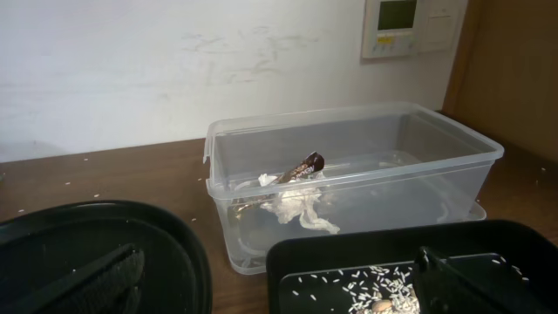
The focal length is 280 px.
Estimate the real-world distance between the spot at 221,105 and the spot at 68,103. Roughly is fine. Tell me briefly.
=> 0.29 m or so.
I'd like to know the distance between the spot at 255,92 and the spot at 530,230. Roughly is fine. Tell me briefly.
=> 0.48 m or so.
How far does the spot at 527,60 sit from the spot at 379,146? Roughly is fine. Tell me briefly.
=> approx 0.32 m
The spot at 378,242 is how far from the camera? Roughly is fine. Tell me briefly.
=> Around 0.29 m.
